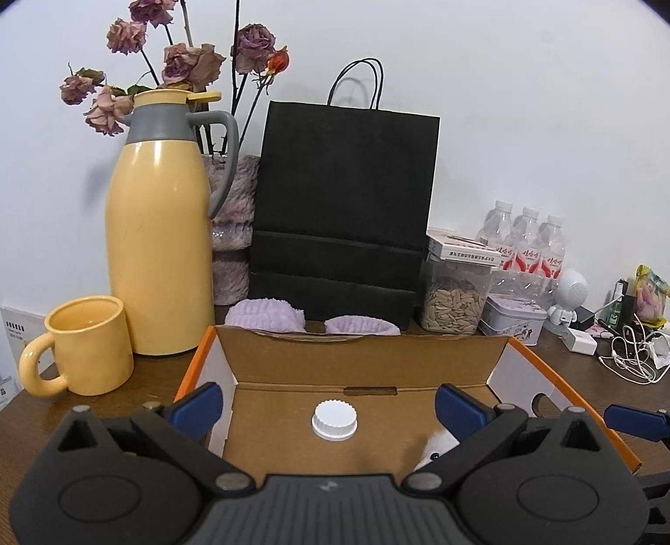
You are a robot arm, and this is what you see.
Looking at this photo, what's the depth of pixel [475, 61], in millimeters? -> 474 mm
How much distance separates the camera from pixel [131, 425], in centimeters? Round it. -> 8 cm
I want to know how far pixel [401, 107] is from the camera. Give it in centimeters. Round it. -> 51 cm
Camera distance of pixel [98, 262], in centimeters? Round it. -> 60 cm
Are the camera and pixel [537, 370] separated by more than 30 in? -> No
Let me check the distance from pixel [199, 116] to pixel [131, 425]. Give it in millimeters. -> 338 mm
